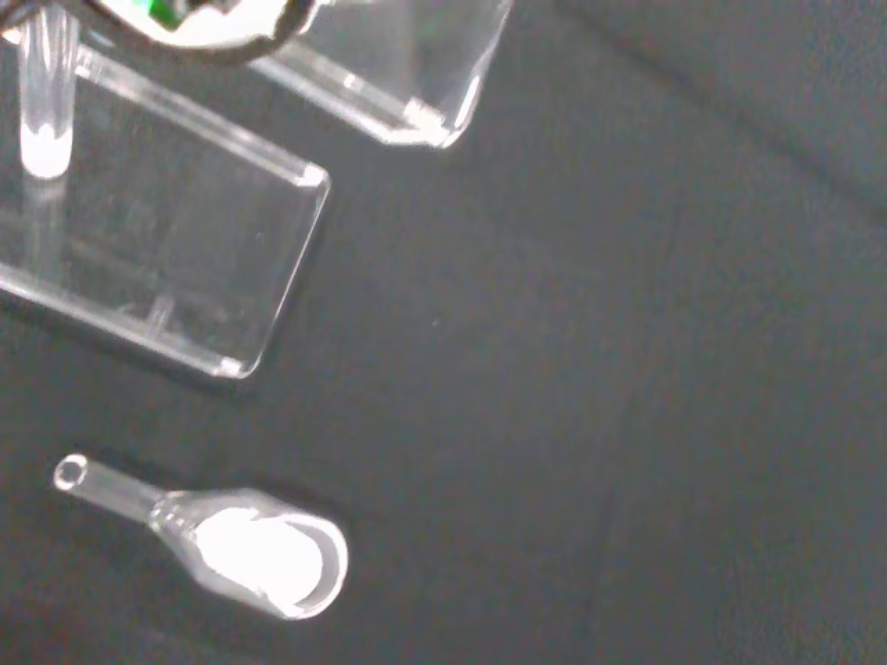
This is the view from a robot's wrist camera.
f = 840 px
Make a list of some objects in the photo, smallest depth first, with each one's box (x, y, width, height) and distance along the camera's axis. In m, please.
clear plastic tray: [252, 0, 261, 148], 0.173 m
clear plastic tray: [0, 42, 330, 336], 0.334 m

